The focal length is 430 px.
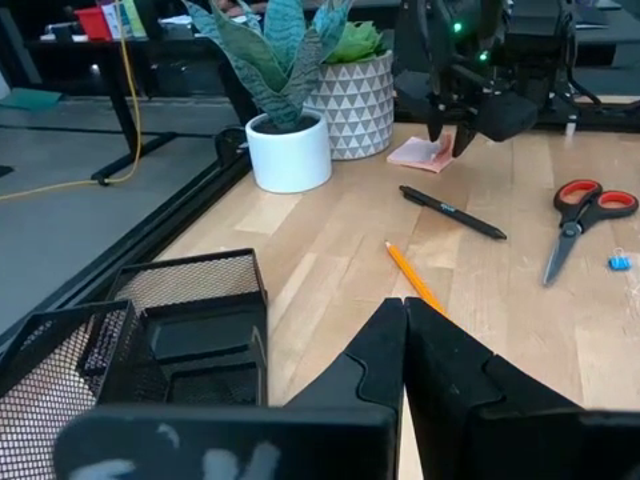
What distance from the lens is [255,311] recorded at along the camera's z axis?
357 mm

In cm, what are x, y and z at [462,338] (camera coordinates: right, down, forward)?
(2.6, 1.8, 7.8)

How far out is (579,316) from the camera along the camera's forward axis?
0.317 metres

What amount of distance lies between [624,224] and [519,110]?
6.26 inches

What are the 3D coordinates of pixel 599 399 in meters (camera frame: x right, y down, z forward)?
(0.177, 0.101, 0.259)

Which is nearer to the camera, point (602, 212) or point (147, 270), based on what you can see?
point (147, 270)

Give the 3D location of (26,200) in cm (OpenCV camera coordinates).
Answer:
(-169.6, -22.7, 260.4)

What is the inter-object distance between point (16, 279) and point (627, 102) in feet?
7.417

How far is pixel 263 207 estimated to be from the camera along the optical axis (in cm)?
51.2

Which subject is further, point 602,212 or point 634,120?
point 634,120

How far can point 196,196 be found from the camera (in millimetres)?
520

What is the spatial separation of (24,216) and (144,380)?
8.705 feet

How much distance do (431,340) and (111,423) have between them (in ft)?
0.184

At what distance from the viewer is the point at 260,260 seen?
42.5cm

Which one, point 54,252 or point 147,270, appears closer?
point 147,270

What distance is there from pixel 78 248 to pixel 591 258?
222.4 cm

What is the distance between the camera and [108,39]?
2.169 meters

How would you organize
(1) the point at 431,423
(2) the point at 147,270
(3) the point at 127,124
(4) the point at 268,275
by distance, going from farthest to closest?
(3) the point at 127,124, (4) the point at 268,275, (2) the point at 147,270, (1) the point at 431,423

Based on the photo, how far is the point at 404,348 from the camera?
0.078 meters

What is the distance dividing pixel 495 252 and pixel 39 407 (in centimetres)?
35.7

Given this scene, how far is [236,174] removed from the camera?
1.893 ft

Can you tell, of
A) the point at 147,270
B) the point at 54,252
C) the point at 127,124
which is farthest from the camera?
the point at 127,124

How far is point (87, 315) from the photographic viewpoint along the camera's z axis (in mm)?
236
